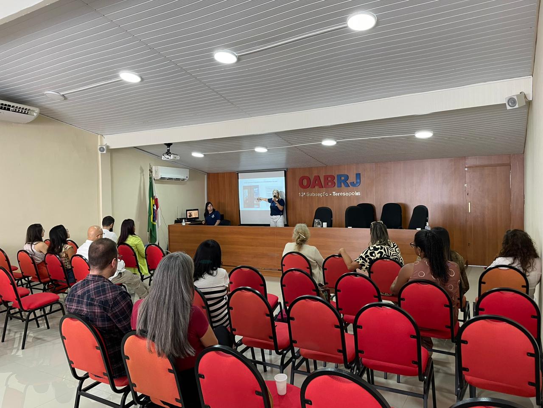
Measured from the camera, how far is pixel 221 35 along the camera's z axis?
3408 millimetres

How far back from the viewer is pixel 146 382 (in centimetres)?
190

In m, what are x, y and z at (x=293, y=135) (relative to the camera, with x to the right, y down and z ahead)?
(0.43, -1.32, 6.51)

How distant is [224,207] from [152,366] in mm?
8724

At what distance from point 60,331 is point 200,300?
958 millimetres

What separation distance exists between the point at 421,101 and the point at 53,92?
209 inches

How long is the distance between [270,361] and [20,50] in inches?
180

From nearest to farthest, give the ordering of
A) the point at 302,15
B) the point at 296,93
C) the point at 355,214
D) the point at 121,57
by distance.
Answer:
1. the point at 302,15
2. the point at 121,57
3. the point at 296,93
4. the point at 355,214

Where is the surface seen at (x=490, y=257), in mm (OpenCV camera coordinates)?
(4685, 1141, 7211)

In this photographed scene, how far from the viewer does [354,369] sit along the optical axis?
103 inches

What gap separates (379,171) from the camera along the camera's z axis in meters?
8.38

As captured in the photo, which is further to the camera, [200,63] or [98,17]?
[200,63]

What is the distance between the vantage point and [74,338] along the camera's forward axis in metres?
2.12

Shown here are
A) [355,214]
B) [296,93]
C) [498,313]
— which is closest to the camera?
[498,313]

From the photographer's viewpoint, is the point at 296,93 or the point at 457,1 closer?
the point at 457,1

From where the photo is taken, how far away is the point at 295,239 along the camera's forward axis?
14.0 feet

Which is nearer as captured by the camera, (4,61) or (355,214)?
(4,61)

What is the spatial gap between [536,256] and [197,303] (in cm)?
314

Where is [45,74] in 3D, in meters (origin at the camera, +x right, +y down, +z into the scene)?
(-3.06, -1.75, 4.57)

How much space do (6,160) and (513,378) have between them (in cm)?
693

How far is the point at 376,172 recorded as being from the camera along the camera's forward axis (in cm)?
841

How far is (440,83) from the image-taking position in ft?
13.9

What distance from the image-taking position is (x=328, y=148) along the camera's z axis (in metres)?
7.38
